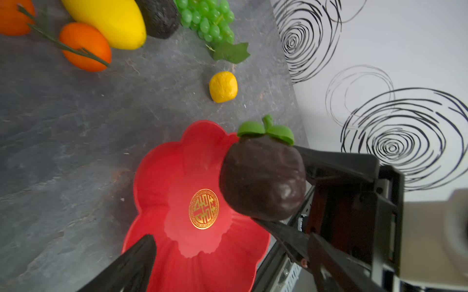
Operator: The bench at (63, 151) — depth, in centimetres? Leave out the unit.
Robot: 17.1
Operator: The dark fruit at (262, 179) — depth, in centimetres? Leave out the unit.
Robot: 9.1
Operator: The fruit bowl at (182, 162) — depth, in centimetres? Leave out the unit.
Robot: 24.3
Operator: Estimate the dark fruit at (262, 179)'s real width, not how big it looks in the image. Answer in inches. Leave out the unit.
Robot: 2.1
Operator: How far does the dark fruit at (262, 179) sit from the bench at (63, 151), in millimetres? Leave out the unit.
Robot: 209
